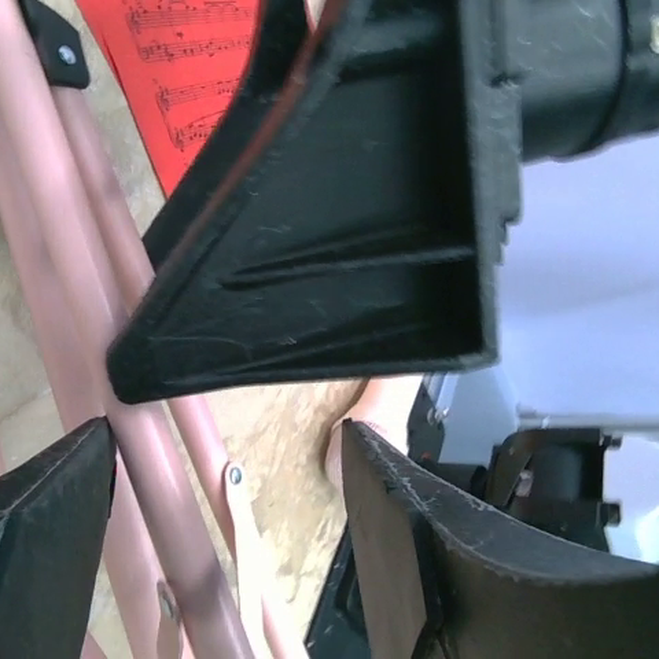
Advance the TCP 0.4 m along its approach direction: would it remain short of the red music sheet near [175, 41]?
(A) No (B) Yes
A
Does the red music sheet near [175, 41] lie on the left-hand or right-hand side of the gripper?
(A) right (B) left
B
